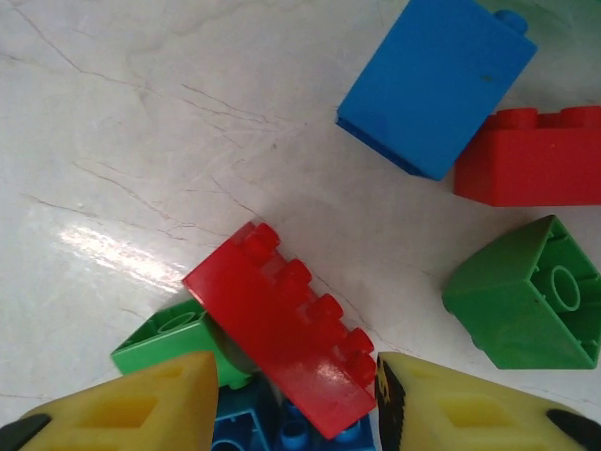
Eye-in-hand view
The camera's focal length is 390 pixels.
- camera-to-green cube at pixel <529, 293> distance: 10.3 centimeters
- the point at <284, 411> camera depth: 13.5 centimeters
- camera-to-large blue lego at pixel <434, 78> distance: 9.5 centimeters
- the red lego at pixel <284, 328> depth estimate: 11.0 centimeters
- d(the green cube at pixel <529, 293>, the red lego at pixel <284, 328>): 6.5 centimeters
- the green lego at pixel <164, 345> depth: 11.4 centimeters
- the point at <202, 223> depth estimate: 13.8 centimeters
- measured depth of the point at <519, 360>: 11.9 centimeters
